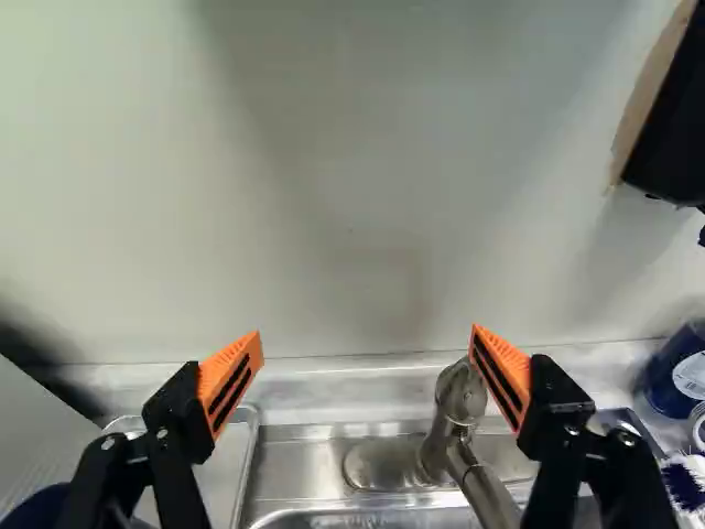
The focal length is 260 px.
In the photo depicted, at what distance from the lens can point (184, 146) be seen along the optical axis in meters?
0.211

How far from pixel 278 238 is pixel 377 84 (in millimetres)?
159

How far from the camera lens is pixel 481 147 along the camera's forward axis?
21.9 centimetres

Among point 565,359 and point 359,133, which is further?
point 565,359

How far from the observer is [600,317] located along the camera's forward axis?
359mm

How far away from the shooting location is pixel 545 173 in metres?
0.234

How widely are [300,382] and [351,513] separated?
0.559 ft

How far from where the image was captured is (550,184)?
9.49 inches

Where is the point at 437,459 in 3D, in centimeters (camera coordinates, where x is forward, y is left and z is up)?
(30.8, -8.6, -21.3)

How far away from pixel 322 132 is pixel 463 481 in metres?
0.308

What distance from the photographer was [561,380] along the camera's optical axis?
116mm

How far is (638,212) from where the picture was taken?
0.856 ft

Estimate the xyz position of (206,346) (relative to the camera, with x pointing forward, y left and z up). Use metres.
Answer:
(0.368, 0.221, -0.098)

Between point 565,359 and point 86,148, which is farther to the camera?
point 565,359

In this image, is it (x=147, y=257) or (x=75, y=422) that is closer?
(x=147, y=257)

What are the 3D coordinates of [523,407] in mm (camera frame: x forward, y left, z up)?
(119, -72, -59)

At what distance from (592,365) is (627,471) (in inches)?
15.07

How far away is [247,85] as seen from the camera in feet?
0.615

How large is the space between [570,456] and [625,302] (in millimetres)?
366

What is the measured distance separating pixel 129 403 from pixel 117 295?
0.199 meters

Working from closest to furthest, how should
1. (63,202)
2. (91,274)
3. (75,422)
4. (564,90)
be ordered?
(564,90) < (63,202) < (91,274) < (75,422)

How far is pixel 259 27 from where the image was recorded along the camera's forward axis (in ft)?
0.549

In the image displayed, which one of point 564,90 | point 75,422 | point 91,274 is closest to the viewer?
point 564,90
